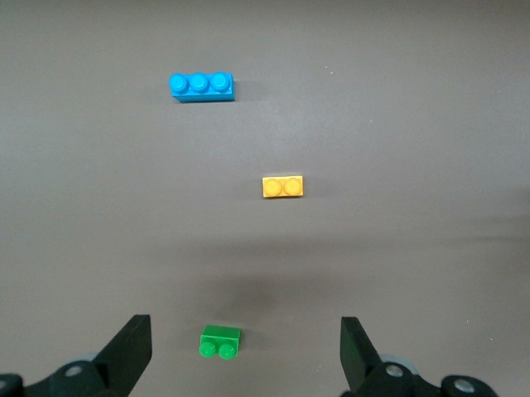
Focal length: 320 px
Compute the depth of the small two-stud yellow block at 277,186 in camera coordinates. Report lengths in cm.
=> I'd estimate 50.1 centimeters.
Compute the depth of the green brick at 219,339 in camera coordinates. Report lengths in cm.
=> I'd estimate 52.7 centimeters.
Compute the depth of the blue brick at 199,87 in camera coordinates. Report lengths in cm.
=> I'd estimate 48.3 centimeters.
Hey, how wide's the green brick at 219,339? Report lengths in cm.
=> Looks like 4.5 centimeters.
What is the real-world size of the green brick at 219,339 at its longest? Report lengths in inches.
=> It measures roughly 2.5 inches.
